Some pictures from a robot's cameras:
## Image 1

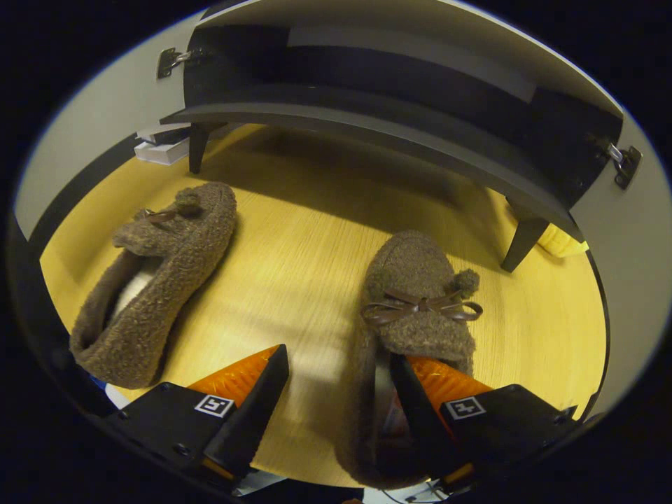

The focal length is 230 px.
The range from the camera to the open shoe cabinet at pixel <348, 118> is 157 millimetres.
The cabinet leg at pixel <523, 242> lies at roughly 197 millimetres from the camera.
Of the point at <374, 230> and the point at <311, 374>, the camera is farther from the point at <374, 230>.
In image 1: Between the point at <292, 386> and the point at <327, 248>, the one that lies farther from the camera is the point at <327, 248>.
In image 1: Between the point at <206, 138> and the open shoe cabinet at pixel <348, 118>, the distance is 198 millimetres.
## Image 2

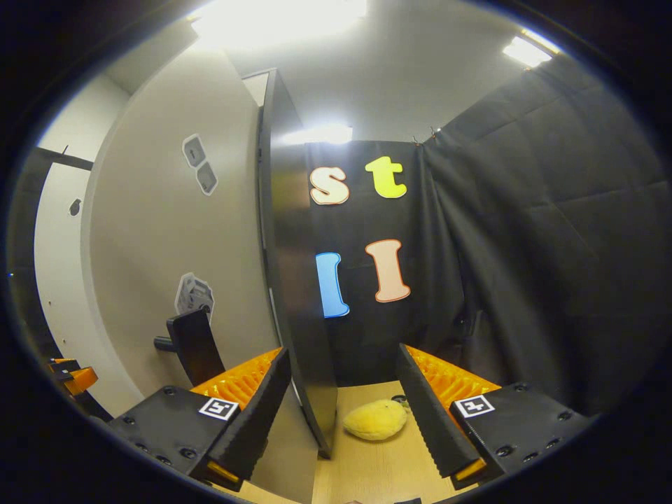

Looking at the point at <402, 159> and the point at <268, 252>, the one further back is the point at <402, 159>.
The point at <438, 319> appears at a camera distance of 930 millimetres.
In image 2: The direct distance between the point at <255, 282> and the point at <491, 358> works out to 916 millimetres.
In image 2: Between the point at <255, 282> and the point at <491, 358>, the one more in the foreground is the point at <255, 282>.
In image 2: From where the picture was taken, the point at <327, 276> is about 836 millimetres away.
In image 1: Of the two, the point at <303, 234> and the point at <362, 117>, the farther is the point at <303, 234>.
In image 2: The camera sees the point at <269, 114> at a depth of 306 millimetres.
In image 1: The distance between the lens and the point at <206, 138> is 221 millimetres.
